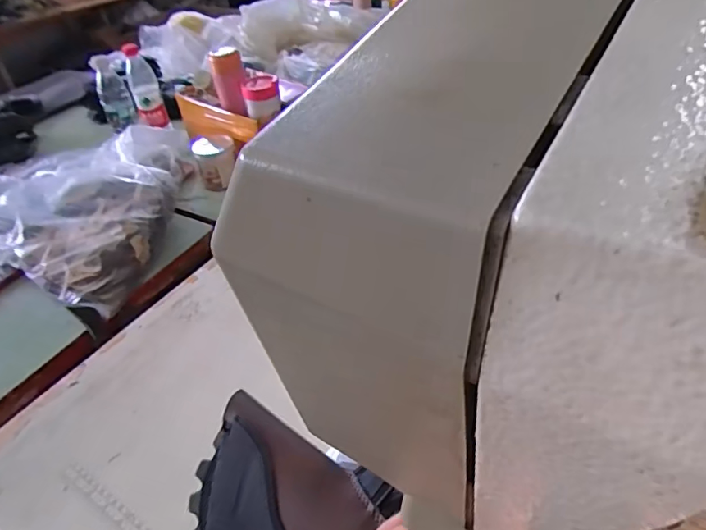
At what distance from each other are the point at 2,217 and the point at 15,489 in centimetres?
57.0

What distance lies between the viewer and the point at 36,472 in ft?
1.607

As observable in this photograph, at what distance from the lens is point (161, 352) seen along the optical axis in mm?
594

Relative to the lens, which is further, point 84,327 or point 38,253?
point 38,253

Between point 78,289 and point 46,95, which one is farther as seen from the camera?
point 46,95

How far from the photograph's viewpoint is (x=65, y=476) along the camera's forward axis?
0.488m

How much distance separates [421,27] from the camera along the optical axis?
115 millimetres

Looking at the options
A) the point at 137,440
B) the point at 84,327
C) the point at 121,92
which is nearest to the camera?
the point at 137,440

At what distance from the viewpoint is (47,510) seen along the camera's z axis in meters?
0.467

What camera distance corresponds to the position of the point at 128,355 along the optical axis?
1.978 ft

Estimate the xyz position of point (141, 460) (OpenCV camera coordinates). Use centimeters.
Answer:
(-22.0, 20.3, 50.4)

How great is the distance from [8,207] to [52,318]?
0.210 m

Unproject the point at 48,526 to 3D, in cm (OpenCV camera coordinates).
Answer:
(-28.9, 24.8, 45.7)

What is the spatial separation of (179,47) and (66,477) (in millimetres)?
1438

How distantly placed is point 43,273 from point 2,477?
1.180ft

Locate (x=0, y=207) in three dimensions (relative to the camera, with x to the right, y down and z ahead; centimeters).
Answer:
(-59.4, -9.7, 80.6)

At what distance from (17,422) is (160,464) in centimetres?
18.5

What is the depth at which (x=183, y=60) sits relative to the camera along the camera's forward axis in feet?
5.188

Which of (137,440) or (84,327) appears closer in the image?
(137,440)

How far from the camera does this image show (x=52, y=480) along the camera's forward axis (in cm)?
48.2

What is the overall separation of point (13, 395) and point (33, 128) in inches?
35.32

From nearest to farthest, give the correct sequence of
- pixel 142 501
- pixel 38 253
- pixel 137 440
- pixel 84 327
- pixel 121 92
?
pixel 142 501 < pixel 137 440 < pixel 84 327 < pixel 38 253 < pixel 121 92

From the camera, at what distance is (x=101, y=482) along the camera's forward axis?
1.598ft
